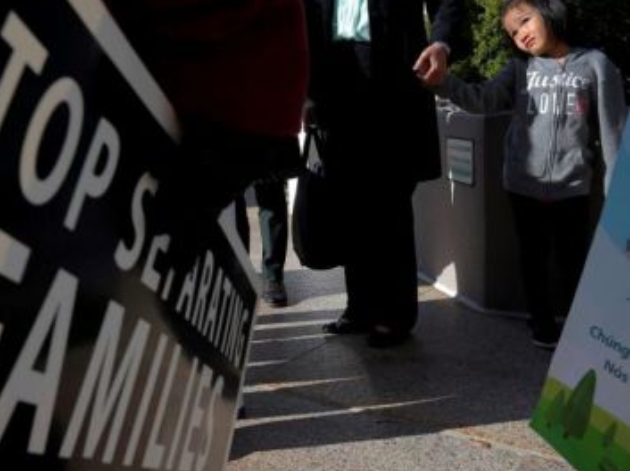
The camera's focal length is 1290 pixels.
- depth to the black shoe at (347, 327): 4.32 m
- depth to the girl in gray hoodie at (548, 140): 4.02 m
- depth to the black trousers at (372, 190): 4.00 m
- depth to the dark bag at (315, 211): 3.98 m
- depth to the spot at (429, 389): 3.82 m
